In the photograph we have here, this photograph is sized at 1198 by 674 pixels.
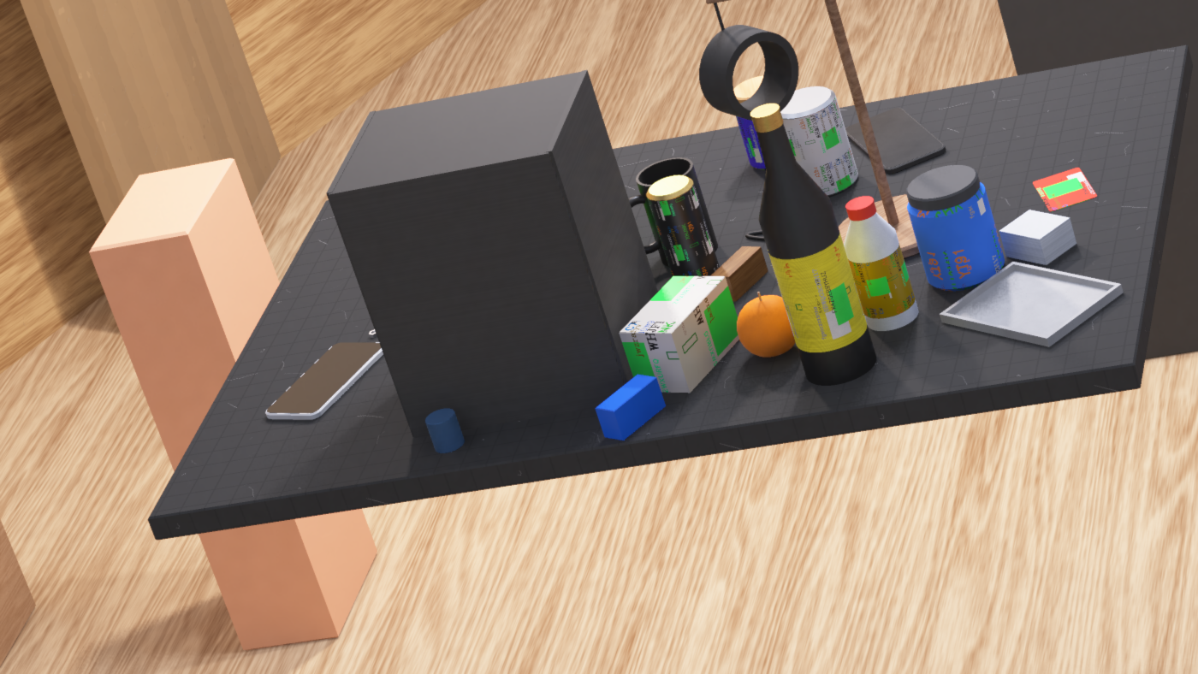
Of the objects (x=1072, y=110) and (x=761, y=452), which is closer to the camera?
(x=1072, y=110)

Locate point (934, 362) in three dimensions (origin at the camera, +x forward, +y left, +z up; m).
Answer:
(4.059, -0.343, -0.026)

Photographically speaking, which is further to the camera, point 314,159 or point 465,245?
point 314,159

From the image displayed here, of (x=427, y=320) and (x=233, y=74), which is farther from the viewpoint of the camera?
(x=233, y=74)

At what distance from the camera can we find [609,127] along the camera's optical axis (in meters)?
6.977

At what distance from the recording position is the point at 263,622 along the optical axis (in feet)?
18.488

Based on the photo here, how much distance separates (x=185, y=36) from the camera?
695.8 cm

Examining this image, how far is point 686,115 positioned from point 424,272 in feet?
9.241

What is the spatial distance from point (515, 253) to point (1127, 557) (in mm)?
1390

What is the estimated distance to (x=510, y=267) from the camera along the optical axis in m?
4.124

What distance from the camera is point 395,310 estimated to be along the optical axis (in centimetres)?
417.6

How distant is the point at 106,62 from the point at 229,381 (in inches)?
87.04

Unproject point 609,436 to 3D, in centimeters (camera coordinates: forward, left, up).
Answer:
(411.5, -1.1, -10.4)

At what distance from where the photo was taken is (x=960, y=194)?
13.565 ft

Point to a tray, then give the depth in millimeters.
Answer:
[1031, 304], 4104 millimeters

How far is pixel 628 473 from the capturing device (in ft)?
19.065

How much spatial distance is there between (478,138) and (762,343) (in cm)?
36.7

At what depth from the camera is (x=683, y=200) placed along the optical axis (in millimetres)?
4288
